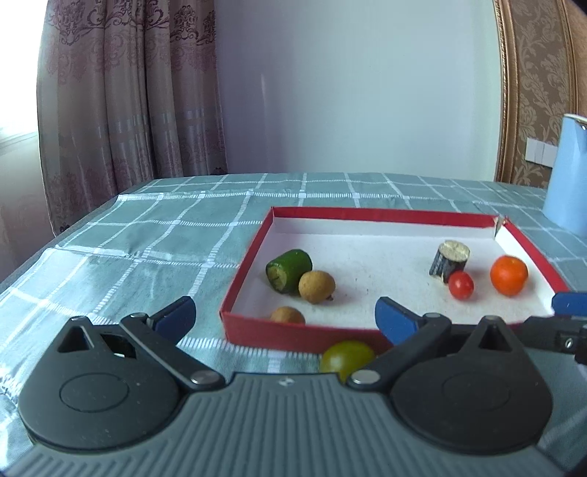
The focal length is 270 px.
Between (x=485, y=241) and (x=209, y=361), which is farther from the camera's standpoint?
(x=485, y=241)

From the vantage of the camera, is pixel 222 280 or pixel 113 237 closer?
pixel 222 280

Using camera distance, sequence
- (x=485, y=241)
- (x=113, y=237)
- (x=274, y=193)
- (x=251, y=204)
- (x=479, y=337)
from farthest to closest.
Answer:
(x=274, y=193) → (x=251, y=204) → (x=113, y=237) → (x=485, y=241) → (x=479, y=337)

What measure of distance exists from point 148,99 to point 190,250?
0.794 meters

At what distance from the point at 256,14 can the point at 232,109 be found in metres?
0.482

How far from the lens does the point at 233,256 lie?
302 millimetres

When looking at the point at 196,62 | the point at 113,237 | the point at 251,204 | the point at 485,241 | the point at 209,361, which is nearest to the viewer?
the point at 209,361

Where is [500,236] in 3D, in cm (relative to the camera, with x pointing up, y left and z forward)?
(-0.4, -29.2, 29.1)

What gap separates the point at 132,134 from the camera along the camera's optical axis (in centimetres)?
72.7

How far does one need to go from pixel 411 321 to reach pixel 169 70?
1.058 meters

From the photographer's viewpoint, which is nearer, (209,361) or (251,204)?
(209,361)

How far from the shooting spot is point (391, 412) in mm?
47

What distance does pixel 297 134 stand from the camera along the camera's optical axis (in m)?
1.137

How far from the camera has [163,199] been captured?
48.3 centimetres

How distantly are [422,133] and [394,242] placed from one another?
87.5cm

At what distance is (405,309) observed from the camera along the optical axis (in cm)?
10.8

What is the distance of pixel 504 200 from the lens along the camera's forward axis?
44.6cm

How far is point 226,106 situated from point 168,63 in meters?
0.419

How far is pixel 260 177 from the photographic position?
591 mm

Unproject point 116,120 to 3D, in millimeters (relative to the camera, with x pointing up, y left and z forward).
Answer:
(345, 519, 668)

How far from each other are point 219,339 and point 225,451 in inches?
6.51

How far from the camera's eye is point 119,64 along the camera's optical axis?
23.36 inches

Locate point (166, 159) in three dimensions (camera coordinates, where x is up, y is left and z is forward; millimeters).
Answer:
(273, 443, 913)
